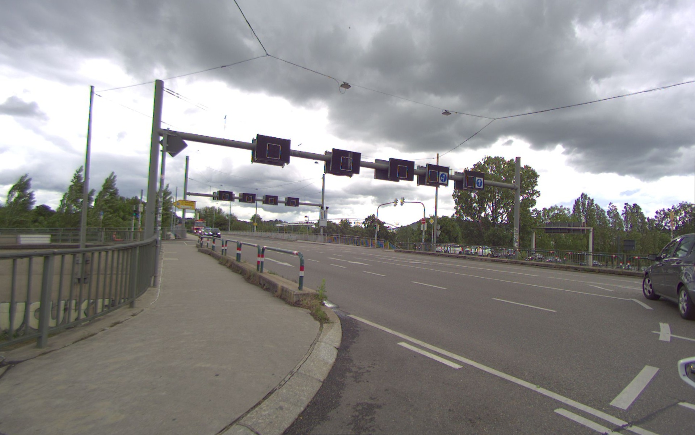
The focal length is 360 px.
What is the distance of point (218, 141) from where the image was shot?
17719mm

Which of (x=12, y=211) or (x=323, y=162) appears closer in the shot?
(x=323, y=162)

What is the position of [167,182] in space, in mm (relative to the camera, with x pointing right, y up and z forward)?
(-20857, 4164, 40608)

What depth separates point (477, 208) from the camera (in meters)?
71.4

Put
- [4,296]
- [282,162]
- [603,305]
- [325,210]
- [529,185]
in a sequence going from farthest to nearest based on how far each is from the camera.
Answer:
[529,185]
[325,210]
[4,296]
[282,162]
[603,305]

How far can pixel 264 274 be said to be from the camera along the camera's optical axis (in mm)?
8380

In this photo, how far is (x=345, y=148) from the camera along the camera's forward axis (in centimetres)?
2049

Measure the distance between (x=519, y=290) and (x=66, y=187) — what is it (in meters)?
48.7

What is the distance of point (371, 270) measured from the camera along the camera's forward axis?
500 inches

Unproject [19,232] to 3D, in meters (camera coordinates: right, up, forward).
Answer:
(-28.44, -0.98, 30.62)

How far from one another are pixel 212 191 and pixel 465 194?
152 ft

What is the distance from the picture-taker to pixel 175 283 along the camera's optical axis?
305 inches

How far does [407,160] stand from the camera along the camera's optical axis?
2238cm

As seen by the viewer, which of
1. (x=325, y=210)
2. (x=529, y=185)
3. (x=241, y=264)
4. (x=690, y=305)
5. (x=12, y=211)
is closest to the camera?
(x=690, y=305)

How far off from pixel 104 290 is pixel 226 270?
2356cm

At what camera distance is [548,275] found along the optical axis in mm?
13037

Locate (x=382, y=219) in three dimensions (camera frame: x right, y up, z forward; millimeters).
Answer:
(5375, 82, 58903)

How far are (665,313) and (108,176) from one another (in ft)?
148

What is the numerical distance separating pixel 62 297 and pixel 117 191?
1482 cm

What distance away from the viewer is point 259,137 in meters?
18.2

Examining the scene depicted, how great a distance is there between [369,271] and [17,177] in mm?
40222

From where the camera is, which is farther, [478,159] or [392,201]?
[478,159]

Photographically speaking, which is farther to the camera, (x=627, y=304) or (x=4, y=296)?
(x=4, y=296)
